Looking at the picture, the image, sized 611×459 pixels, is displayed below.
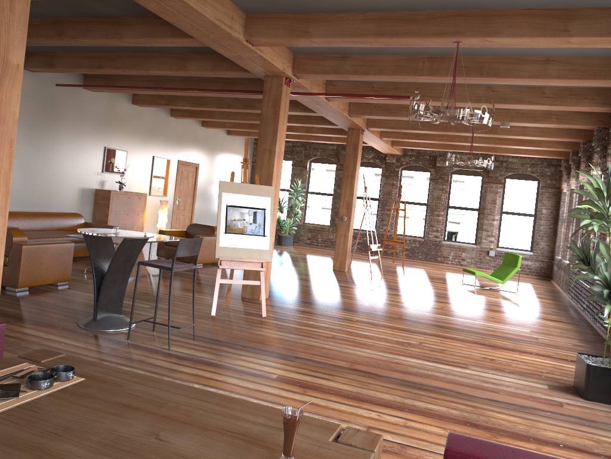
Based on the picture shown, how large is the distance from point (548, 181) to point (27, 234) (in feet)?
41.6

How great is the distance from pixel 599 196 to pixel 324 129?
9113mm

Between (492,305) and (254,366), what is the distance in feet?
19.3

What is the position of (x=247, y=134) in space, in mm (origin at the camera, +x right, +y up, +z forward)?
(-1708, 2077, 15519)

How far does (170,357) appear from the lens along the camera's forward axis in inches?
175

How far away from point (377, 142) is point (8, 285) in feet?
30.2

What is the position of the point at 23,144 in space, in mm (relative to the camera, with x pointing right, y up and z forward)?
(-4858, 1034, 9109)

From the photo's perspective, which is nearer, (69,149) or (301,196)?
(69,149)

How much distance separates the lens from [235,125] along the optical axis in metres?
14.0

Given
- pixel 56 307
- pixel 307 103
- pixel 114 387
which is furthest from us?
pixel 307 103

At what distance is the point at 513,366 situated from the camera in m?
5.32

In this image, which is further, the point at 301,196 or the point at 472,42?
the point at 301,196

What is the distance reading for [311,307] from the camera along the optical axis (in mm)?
7186

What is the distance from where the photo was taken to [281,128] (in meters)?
7.33

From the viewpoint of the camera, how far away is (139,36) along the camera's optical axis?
20.5 ft

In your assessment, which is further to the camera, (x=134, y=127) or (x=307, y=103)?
(x=134, y=127)

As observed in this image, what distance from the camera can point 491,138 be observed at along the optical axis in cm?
1184

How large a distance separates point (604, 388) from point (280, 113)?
4.86 m

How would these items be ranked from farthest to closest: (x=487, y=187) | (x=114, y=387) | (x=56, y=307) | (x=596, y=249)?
(x=487, y=187), (x=56, y=307), (x=596, y=249), (x=114, y=387)

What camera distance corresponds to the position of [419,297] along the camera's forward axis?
29.7 ft

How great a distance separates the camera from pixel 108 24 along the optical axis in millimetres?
6419

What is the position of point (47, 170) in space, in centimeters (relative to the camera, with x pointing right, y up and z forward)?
(-471, 64, 964)

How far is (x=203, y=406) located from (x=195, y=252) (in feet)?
9.44
